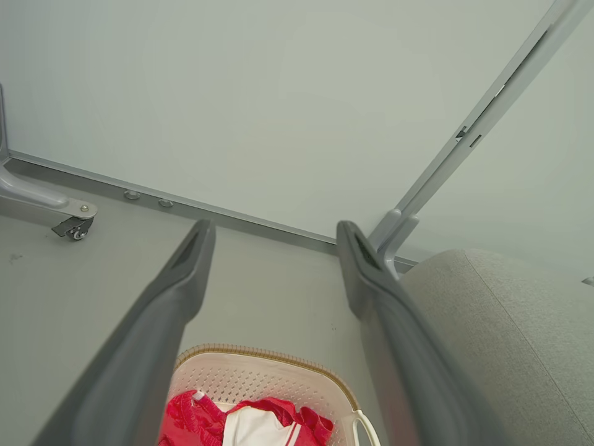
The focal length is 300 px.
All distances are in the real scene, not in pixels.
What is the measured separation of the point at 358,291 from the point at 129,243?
0.707 m

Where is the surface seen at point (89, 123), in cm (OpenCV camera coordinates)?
(-43.6, -21.0, 58.7)

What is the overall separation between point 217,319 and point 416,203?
1.995 feet

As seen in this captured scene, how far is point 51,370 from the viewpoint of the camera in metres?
0.434

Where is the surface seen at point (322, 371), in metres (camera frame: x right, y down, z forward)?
(0.040, 0.233, 0.485)

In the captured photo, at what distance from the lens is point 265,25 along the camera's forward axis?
1.743 feet

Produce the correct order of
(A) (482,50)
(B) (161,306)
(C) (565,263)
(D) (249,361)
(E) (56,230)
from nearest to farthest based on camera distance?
(B) (161,306)
(D) (249,361)
(E) (56,230)
(A) (482,50)
(C) (565,263)

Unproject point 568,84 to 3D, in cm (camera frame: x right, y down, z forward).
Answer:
(61.1, -31.2, 70.1)

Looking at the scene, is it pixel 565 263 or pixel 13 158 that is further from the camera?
pixel 565 263

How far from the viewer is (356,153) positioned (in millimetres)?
738

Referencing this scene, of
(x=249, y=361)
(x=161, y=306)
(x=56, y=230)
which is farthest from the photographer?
(x=56, y=230)

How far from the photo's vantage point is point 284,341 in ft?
2.209

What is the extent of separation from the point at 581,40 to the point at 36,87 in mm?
1114

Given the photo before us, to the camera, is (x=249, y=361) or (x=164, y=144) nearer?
(x=249, y=361)

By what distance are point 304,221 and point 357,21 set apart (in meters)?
0.481

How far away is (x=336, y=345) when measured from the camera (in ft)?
2.390

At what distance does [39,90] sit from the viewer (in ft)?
1.731

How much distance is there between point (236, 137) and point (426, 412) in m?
0.666

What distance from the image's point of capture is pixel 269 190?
2.525 ft

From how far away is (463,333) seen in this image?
0.534 m

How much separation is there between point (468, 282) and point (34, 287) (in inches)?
31.17

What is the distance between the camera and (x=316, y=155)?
72.3 centimetres

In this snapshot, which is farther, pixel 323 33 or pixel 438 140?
pixel 438 140
